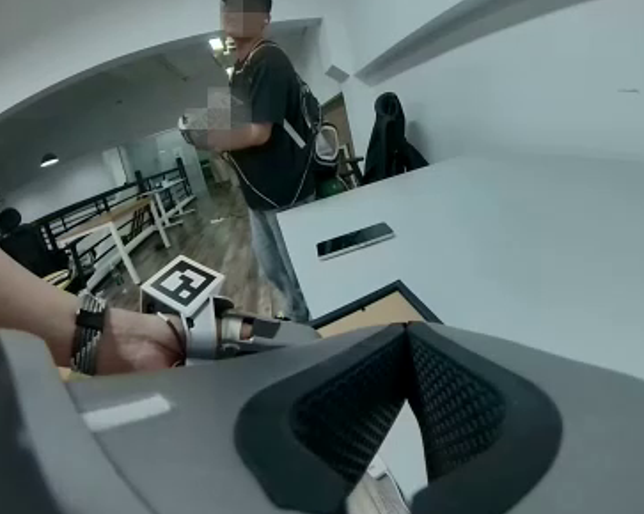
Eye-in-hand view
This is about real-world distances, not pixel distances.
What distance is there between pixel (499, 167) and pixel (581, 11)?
Somewhere around 66.6 cm.
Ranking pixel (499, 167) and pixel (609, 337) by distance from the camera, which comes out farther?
I'd go with pixel (499, 167).
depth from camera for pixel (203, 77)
I'd say 489.7 cm.
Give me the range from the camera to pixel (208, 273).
I'd estimate 32.3 cm.
